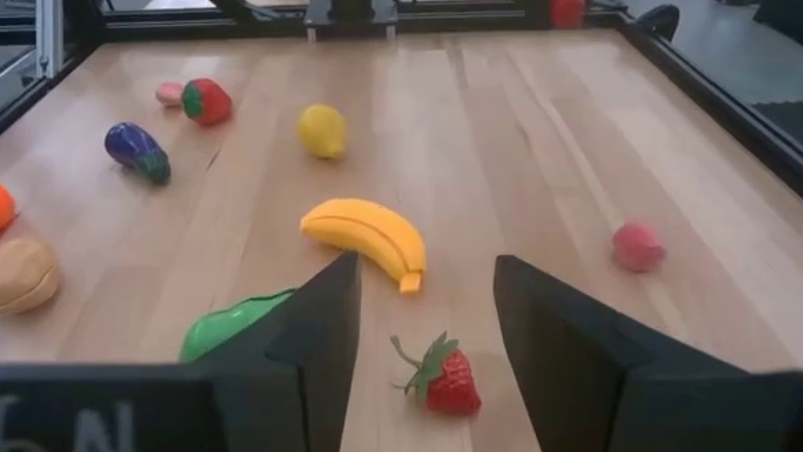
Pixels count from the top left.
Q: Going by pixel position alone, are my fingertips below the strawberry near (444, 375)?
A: no
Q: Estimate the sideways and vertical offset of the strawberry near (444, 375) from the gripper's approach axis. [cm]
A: right: 2.1 centimetres, down: 9.7 centimetres
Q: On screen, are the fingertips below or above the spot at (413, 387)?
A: above
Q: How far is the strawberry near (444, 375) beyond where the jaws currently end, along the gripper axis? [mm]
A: 81 millimetres
